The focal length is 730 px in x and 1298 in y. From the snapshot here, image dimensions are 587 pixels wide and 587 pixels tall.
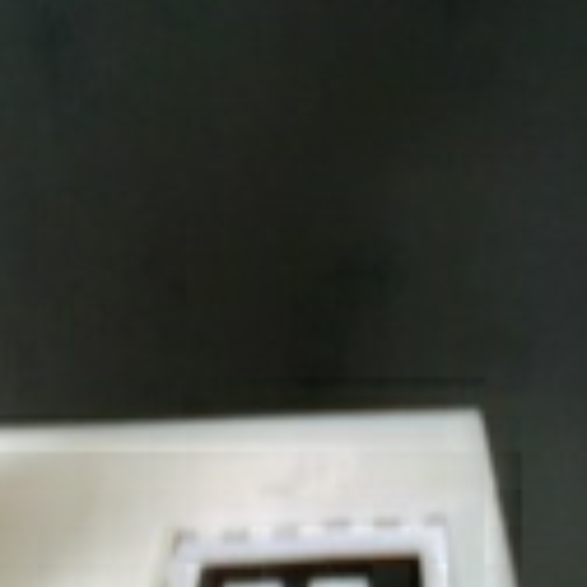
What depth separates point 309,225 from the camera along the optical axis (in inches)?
5.16

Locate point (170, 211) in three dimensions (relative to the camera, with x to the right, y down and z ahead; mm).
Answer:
(-22, -8, 134)

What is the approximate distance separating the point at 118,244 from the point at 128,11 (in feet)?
0.075

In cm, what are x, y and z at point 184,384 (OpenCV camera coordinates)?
(-2.0, 1.0, 13.9)

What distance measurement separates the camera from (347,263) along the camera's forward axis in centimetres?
13.1

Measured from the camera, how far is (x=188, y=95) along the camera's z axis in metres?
0.131

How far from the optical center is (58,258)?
138mm

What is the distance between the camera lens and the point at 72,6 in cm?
13.1

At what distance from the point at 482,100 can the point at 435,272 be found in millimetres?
19

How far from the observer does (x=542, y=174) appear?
0.407 feet

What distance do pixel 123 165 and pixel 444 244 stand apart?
5.7 cm

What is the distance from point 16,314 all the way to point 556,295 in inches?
3.84

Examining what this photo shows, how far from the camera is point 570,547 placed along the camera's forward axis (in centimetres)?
13.3

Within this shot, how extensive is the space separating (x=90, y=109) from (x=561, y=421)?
0.089m

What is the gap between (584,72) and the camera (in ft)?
0.396

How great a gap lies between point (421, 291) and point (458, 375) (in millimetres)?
11

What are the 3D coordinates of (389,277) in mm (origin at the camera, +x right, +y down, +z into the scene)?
(17, -2, 130)

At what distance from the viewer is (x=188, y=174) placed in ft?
0.435
